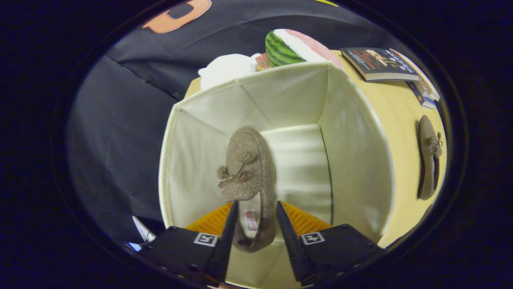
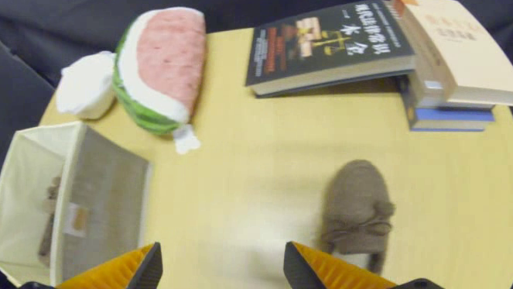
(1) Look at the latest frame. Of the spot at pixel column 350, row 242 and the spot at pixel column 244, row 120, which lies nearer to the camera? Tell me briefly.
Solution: The spot at pixel column 350, row 242 is in front.
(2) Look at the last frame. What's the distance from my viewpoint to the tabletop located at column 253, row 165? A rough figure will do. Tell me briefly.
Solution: Approximately 37 centimeters.
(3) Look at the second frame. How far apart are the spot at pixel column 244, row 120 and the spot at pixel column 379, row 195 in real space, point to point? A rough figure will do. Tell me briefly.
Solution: 25 centimeters
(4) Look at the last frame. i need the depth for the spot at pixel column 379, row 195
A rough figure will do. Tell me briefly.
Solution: 25 centimeters or so.
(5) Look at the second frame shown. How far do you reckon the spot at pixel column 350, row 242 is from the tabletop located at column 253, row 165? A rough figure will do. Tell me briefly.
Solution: The distance is about 19 centimeters.
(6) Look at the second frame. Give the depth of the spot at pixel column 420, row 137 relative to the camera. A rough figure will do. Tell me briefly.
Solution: 33 centimeters, roughly.
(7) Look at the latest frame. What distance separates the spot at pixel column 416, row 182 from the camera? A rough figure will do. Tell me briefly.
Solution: Depth: 30 centimeters.
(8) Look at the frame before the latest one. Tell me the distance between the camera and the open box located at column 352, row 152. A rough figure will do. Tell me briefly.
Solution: I'd estimate 11 centimeters.
